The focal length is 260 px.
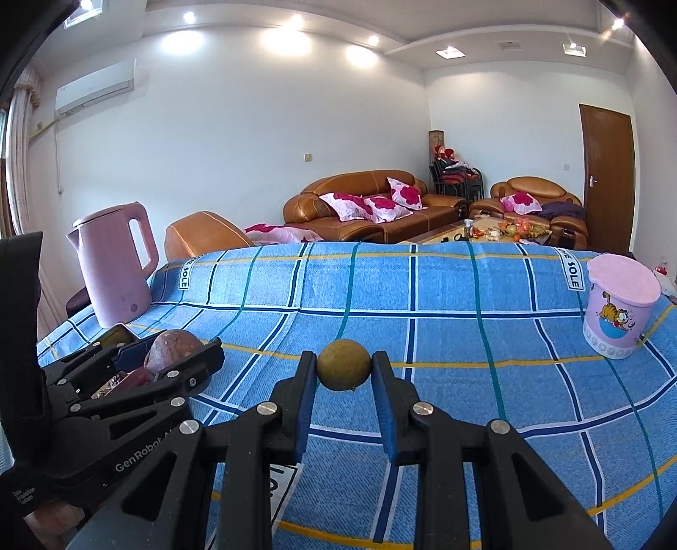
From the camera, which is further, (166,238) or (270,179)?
(270,179)

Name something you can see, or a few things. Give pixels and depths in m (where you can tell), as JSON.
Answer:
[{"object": "cartoon cat", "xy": [616, 313]}, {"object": "small round yellow-brown fruit", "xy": [343, 365], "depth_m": 0.108}]

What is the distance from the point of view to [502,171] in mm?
3042

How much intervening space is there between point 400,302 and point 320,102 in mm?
2989

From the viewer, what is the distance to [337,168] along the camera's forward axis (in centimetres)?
277.1

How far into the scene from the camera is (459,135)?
3314 mm

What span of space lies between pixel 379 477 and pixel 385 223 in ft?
7.45

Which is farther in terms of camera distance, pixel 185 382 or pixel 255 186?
pixel 255 186

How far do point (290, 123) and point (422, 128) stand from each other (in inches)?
94.98

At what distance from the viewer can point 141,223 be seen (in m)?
0.41

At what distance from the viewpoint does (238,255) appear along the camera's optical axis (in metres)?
0.40

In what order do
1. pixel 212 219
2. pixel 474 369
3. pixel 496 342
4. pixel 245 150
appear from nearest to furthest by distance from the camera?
pixel 474 369, pixel 496 342, pixel 212 219, pixel 245 150

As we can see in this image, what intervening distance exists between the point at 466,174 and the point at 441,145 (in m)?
0.92

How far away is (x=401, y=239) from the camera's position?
226.5 centimetres

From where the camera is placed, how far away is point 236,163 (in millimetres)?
2051

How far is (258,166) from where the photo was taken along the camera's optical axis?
7.210ft

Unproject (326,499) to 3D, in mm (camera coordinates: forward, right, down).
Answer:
(123, -9, 130)

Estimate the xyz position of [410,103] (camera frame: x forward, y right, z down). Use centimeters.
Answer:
(318.6, 107.2, -293.4)
